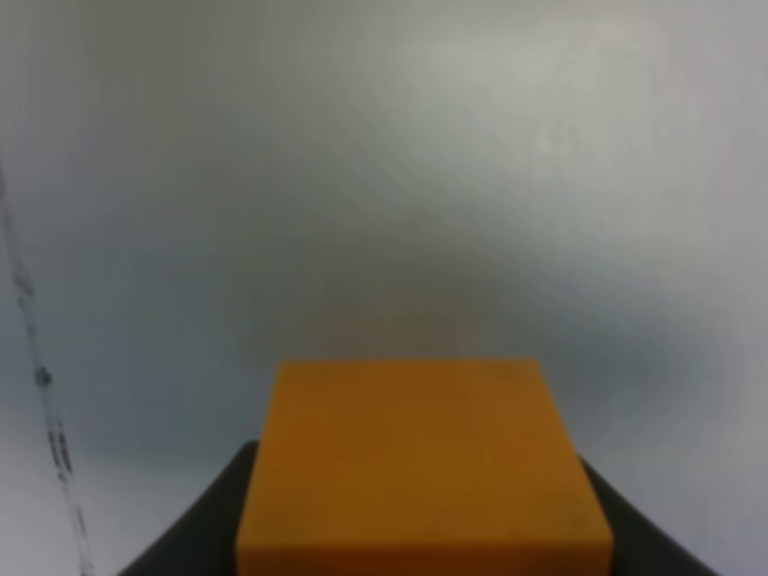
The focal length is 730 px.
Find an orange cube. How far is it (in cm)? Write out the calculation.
Position in the image: (430, 467)
Endpoints: (255, 468), (581, 468)
Apparent size = 581 - 255 = 326 px
Real size ≈ 4.2 cm
Depth = focal length · real size / apparent size = 730 · 4.2 / 326 = 9.4 cm
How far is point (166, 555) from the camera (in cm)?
8.6
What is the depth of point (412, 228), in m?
0.130
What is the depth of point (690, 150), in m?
0.127
